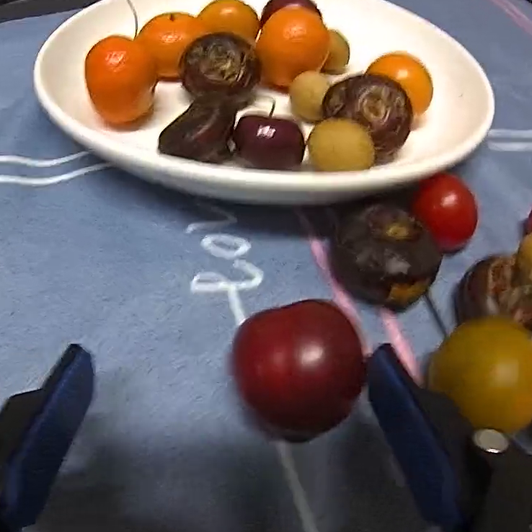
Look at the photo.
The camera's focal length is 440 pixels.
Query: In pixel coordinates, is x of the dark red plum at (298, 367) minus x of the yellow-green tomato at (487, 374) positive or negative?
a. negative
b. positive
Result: a
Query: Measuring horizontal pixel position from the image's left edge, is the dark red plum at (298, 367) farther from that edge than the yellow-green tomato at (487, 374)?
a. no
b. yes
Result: a
